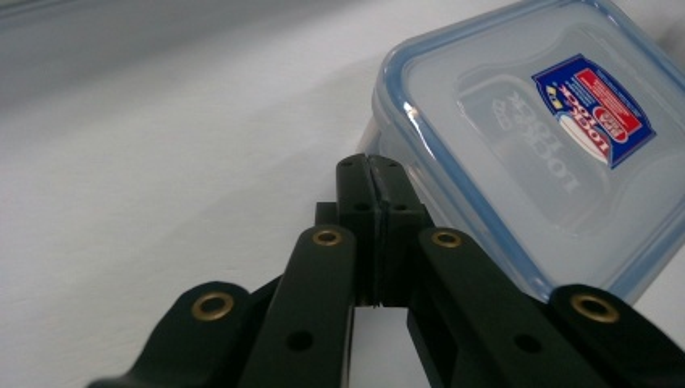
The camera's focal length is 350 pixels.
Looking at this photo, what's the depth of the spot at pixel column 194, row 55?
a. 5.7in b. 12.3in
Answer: a.
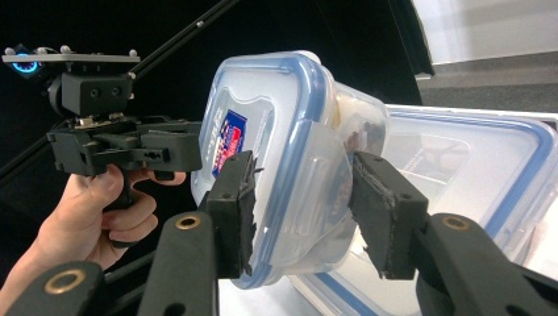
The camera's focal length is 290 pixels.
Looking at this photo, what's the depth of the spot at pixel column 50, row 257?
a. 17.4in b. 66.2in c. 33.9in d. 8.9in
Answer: d.
